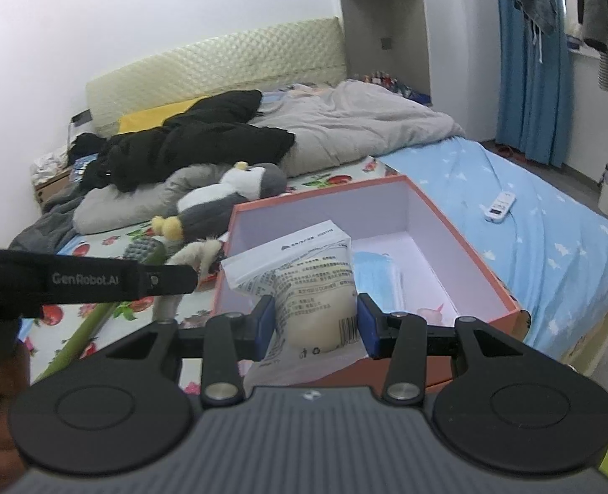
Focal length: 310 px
camera range gap the surface at 226,127 over the sealed white packet seen at 309,299: 63 cm
camera range gap the surface at 275,79 over the surface at 373,229: 129 cm
camera range gap the surface at 413,170 over the surface at 297,211: 25 cm
camera range gap the surface at 466,131 over the surface at 391,259: 149 cm
